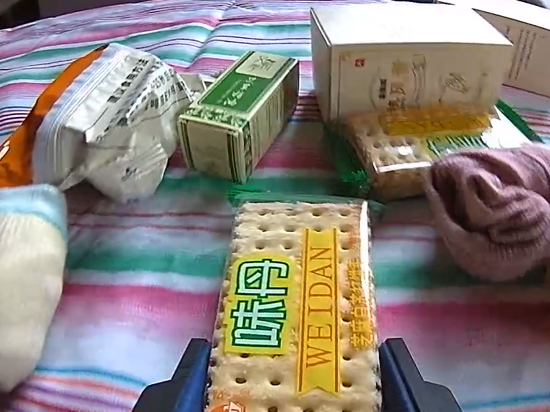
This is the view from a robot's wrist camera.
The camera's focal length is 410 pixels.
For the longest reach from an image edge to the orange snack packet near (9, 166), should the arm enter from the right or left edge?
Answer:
right
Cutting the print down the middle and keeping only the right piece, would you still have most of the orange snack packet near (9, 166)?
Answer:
no
